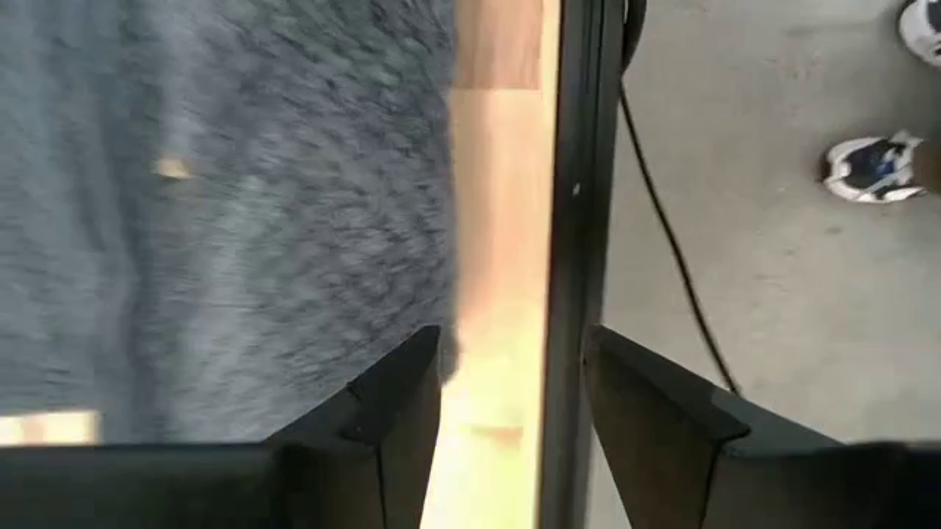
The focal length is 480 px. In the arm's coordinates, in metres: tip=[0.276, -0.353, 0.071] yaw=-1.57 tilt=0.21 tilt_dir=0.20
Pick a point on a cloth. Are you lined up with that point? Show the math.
Cloth: at (227, 203)
Going straight down, the gripper lands at: (509, 292)
Offset right in the picture ≈ -0.104 m
Offset up in the picture ≈ 0.034 m
Picture right, in the arm's axes = (cos(yaw), sin(yaw)) = (cos(-1.57), sin(-1.57)) = (0.001, -1.000)
Picture up, in the arm's axes = (-sin(yaw), cos(yaw)) = (1.000, 0.001)
Move = offset right × picture right + offset up × picture up = -0.104 × (0.001, -1.000) + 0.034 × (1.000, 0.001) = (0.034, 0.104) m
Goal = tip + move = (0.276, -0.353) + (0.034, 0.104) = (0.310, -0.249) m
Length of the move = √(0.034² + 0.104²) = 0.109 m
Lined up (within 0.02 m)? 0.109 ≥ 0.02, so no
